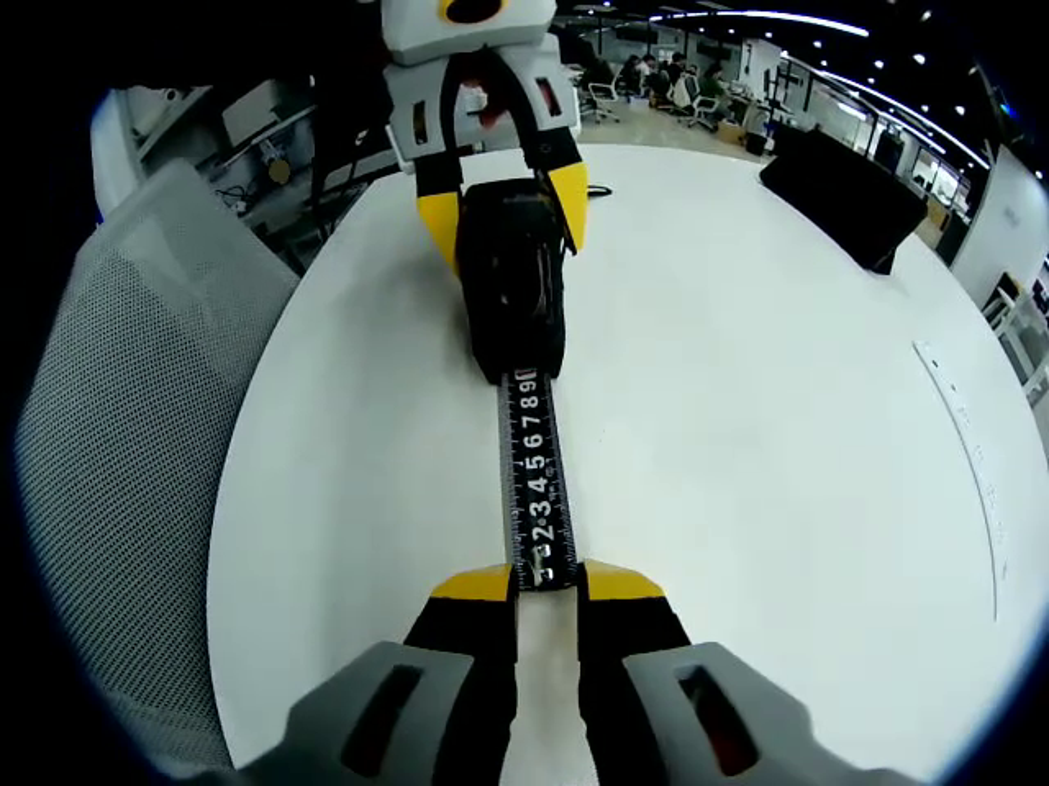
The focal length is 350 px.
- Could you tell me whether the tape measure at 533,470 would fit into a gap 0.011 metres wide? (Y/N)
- N
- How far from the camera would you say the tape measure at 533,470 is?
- 139 millimetres
